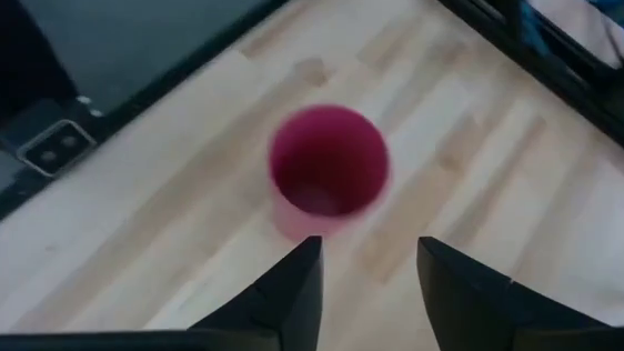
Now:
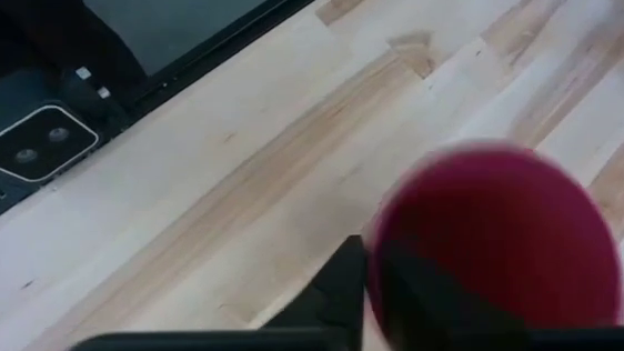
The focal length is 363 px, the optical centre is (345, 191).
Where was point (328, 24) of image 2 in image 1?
[248, 57]
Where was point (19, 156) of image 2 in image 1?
[44, 156]
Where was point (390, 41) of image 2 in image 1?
[293, 65]
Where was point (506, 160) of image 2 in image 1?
[334, 119]
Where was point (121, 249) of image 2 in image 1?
[115, 218]
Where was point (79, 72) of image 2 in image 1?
[79, 99]
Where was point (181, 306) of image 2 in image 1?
[162, 251]
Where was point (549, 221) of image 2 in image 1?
[364, 149]
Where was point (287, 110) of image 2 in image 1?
[224, 116]
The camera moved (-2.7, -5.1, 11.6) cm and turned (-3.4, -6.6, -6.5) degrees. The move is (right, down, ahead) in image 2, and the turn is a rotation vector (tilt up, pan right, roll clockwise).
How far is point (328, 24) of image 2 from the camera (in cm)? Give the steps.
Same point in image 1: (248, 57)
Lens distortion: small
With the camera's turn undone = (248, 57) rotated by (3.4, 6.6, 6.5) degrees = (307, 27)
Parallax in x = 307 - 328 = -21 px
Pixels from centre = 307 - 345 = -38 px
Depth = (focal length · move right - pixels from centre · move ahead) / parallax = (363 · (-2.7) - (-38) · 11.6) / (-21) = (-980.1 - (-440.8)) / (-21) = -539.3 / (-21) = 25.7 cm
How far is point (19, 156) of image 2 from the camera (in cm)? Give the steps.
Same point in image 1: (44, 156)
Lens distortion: small
With the camera's turn undone = (44, 156) rotated by (3.4, 6.6, 6.5) degrees = (113, 109)
Parallax in x = 113 - 19 = 94 px
Pixels from centre = 113 - 345 = -232 px
Depth = (focal length · move right - pixels from centre · move ahead) / parallax = (363 · (-2.7) - (-232) · 11.6) / 94 = (-980.1 - (-2691.2)) / 94 = 1711.1 / 94 = 18.2 cm
